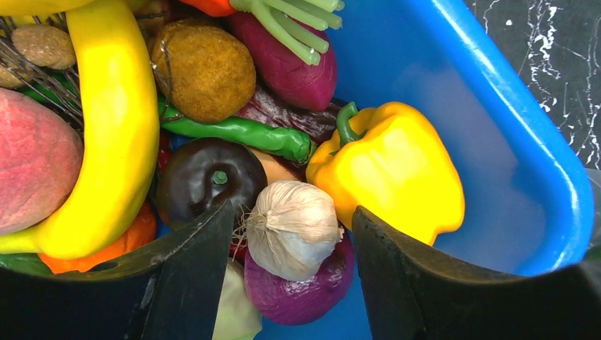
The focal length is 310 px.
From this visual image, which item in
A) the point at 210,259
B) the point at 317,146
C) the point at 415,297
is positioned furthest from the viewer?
the point at 317,146

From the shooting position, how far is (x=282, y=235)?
0.136 m

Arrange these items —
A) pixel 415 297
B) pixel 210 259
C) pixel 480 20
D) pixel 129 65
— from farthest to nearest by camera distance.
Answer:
1. pixel 480 20
2. pixel 129 65
3. pixel 210 259
4. pixel 415 297

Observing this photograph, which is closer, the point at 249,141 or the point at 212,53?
the point at 212,53

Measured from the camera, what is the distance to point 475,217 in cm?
16.5

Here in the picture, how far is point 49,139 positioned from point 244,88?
3.74 inches

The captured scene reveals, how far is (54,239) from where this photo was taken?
0.504ft

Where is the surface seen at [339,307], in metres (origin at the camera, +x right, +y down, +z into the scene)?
(0.028, 0.085, 0.191)

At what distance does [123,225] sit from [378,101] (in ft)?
0.520

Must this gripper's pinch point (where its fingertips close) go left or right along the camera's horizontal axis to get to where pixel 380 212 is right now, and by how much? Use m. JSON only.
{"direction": "right", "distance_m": 0.044}

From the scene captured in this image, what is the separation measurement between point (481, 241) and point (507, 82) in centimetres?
8.2

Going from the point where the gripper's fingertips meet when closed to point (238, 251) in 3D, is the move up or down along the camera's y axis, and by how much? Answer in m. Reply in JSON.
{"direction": "down", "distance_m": 0.030}

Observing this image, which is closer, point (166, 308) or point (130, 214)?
point (166, 308)

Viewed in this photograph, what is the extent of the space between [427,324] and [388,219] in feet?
0.293

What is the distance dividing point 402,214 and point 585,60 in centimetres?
23.5

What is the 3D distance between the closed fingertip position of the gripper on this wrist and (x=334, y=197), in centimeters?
2.2

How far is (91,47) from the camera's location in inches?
5.41

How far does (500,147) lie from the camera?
13.3 centimetres

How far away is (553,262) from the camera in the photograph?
0.422 feet

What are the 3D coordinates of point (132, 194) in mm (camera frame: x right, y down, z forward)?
(-83, 11, 155)

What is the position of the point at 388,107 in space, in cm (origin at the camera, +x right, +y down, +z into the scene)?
(4.8, -3.4, 15.7)

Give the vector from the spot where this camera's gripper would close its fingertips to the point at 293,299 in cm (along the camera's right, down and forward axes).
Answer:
(0.1, 5.1, 1.9)

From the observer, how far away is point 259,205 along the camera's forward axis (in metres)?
0.146

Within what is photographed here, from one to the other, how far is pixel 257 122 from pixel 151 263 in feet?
0.419

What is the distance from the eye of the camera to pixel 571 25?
24.3 centimetres

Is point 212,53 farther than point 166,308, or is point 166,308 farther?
point 212,53

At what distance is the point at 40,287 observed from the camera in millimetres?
42
